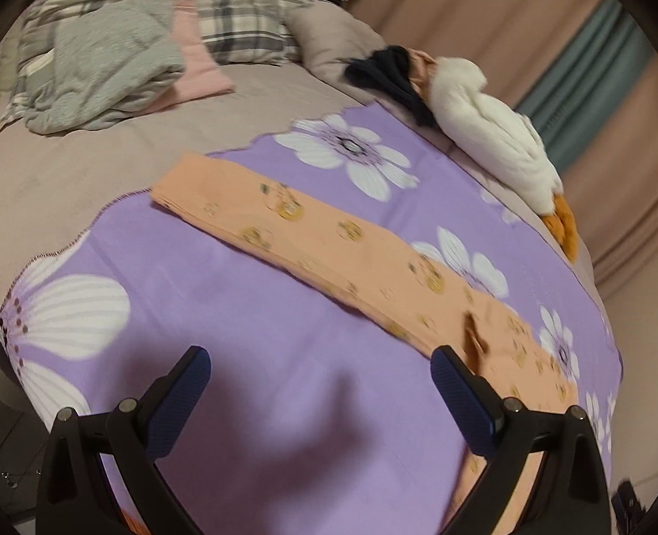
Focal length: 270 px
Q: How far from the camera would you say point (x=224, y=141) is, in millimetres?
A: 269
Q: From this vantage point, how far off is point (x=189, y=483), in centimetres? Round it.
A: 9
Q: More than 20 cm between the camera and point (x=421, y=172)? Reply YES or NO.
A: YES
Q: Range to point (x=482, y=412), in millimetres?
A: 63
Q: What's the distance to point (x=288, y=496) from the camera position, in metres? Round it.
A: 0.11
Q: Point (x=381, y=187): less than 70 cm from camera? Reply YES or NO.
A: YES
